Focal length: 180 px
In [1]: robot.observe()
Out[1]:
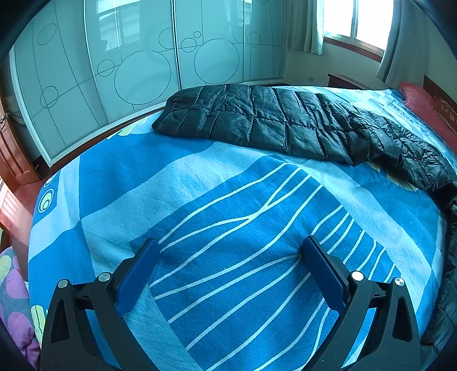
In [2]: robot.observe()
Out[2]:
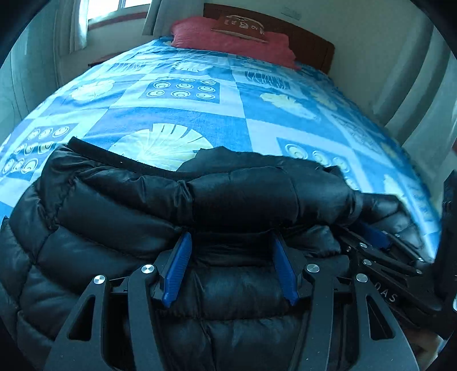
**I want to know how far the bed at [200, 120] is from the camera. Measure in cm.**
23 cm

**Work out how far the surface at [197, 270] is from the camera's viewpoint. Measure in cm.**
10 cm

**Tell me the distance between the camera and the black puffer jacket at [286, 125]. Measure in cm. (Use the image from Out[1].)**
17 cm

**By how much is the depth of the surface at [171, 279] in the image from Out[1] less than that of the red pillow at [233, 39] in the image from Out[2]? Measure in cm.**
66 cm

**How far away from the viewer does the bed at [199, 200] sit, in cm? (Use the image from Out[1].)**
12 cm

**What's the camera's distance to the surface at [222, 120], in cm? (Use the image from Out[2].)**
25 cm

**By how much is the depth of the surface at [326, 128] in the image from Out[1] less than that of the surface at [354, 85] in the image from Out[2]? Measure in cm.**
64 cm

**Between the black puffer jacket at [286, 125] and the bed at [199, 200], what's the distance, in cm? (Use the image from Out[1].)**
12 cm

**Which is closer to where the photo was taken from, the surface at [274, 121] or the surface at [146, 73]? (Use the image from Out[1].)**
the surface at [274, 121]

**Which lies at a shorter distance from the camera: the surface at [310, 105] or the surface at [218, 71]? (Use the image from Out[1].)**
the surface at [310, 105]

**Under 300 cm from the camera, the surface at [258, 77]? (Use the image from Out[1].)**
yes

